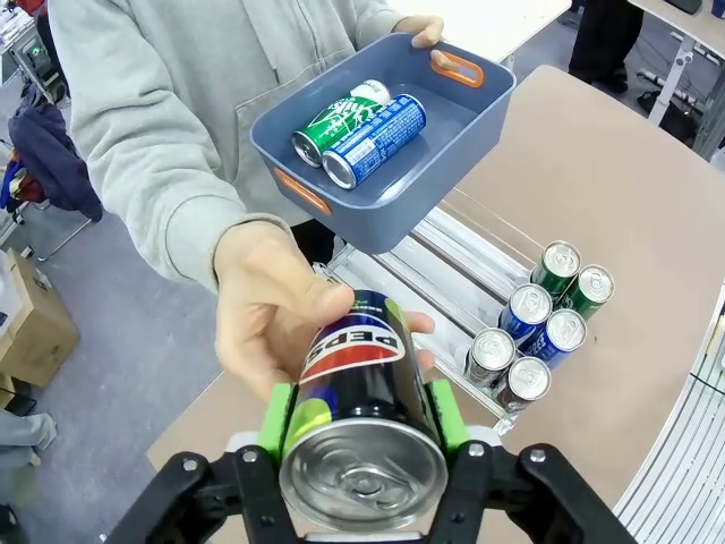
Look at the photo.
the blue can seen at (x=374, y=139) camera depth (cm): 43
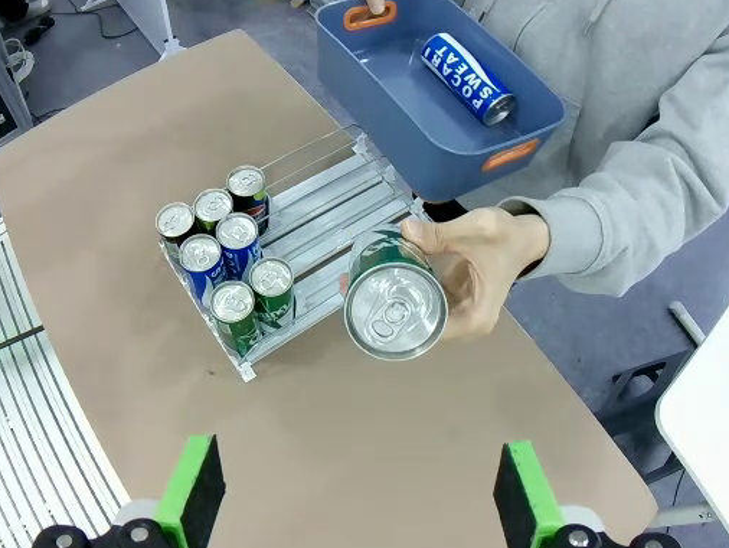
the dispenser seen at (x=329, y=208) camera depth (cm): 81
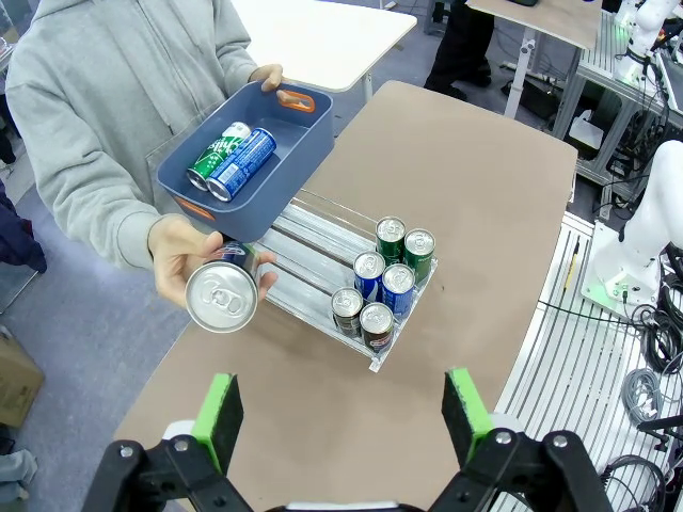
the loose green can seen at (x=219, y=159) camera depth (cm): 59
